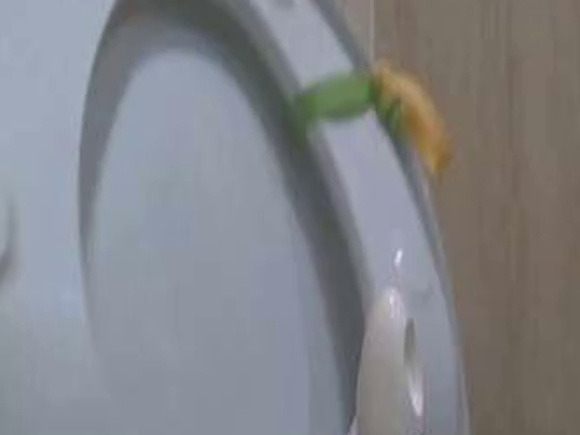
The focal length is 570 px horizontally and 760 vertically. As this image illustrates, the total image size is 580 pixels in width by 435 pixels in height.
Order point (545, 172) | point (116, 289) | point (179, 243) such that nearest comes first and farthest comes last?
point (116, 289)
point (179, 243)
point (545, 172)

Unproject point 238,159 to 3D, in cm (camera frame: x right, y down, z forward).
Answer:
(-3.9, -3.3, 45.6)

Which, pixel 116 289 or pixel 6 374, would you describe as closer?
pixel 6 374

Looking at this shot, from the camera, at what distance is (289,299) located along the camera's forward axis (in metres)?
0.454

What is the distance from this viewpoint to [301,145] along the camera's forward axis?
46.1 centimetres

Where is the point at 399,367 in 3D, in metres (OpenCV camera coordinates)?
(0.036, 0.038, 0.185)

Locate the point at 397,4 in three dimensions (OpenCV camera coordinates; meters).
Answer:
(0.179, -0.263, 0.953)

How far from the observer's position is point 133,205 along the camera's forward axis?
1.301 ft

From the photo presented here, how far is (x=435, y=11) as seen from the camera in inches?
34.92

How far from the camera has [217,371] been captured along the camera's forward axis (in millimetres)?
409

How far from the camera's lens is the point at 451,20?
86.1 centimetres

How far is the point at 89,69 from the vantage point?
0.350 m

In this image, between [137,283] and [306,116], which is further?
[306,116]

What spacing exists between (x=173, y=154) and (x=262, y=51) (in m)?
0.097

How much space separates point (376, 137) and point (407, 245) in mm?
77

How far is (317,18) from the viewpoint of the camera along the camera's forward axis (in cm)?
49.5

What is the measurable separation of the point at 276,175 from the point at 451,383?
0.189m

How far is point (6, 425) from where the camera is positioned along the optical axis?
26.3cm

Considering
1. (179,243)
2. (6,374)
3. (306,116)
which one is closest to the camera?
(6,374)

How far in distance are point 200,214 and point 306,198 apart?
8.8 centimetres

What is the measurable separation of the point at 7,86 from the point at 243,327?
0.191 meters

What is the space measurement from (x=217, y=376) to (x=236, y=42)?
7.73 inches

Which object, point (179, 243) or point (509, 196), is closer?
point (179, 243)
